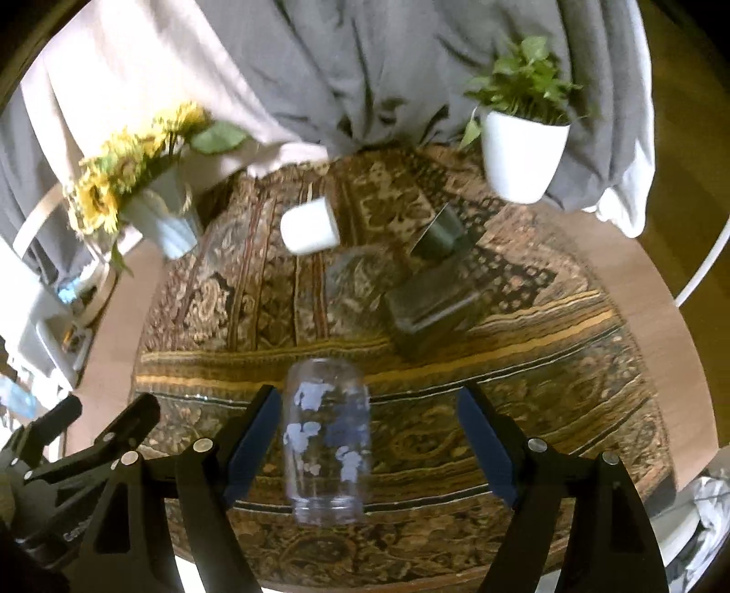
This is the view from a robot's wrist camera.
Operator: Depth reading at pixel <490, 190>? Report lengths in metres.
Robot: 0.396
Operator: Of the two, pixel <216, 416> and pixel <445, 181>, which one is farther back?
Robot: pixel <445, 181>
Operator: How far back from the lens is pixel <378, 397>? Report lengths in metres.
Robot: 0.252
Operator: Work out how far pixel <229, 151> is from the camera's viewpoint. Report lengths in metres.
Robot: 0.422
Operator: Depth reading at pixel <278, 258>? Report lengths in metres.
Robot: 0.380
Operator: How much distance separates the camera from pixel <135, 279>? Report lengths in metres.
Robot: 0.437
